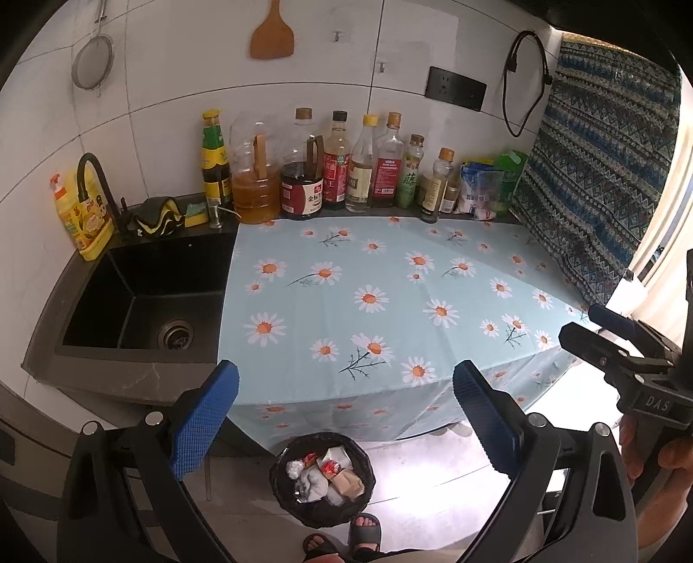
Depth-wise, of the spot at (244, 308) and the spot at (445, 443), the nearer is the spot at (244, 308).
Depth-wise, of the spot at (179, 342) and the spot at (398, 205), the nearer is the spot at (179, 342).
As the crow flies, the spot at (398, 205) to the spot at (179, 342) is 26.9 inches.
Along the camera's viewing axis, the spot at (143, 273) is 22.4 inches out.
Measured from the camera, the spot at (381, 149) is 22.3 inches away.
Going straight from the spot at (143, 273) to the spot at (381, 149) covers 27.3 inches.
